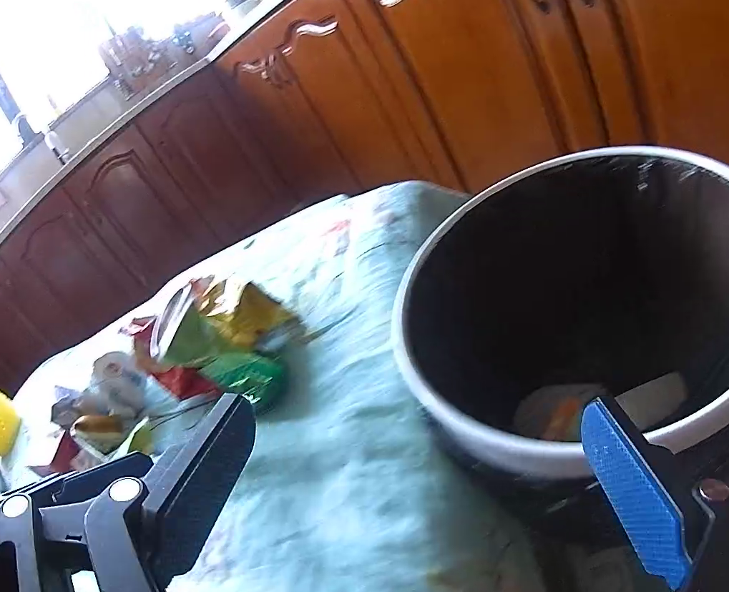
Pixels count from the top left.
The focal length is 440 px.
What's the range from the camera to the white-rimmed trash bin at 721,415 in centimetres?
Answer: about 10.9 cm
I want the one farther from the camera, the spot at pixel 549,494 or the spot at pixel 725,69.
Answer: the spot at pixel 725,69
Depth comparison between the spot at pixel 227,453 and the spot at pixel 350,550: which is farther?
Answer: the spot at pixel 350,550
how far away is the spot at pixel 526,453 from the camera in this shot
(in centimetres)
Answer: about 14.0 cm
In terms of distance to the camera, which is greater: the spot at pixel 702,296 or the spot at pixel 194,3?
Answer: the spot at pixel 194,3
Give an estimate of the distance between the spot at pixel 350,550 and the spot at pixel 526,453. (in centimetres)
Answer: about 9.0 cm
Could you work out the distance between the spot at pixel 227,453 and the white-rimmed trash bin at 721,415 in centimetres?
Answer: about 15.4 cm
